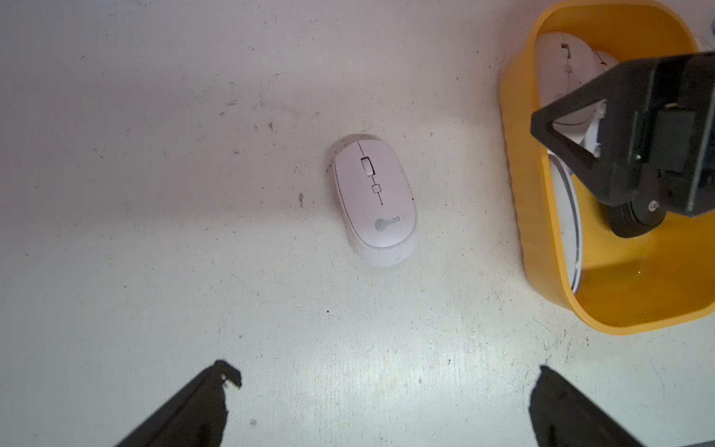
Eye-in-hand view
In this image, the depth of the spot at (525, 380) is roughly 28 cm.
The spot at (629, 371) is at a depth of 29 cm.
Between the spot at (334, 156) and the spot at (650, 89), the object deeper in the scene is the spot at (334, 156).
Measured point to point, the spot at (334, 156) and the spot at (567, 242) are 21 cm apart.
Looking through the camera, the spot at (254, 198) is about 27 cm away.
